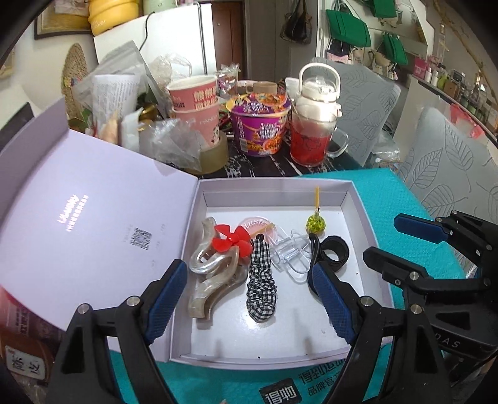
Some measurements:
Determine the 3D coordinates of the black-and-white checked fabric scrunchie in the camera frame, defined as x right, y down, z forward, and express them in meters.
(0.015, 0.085, 0.191)

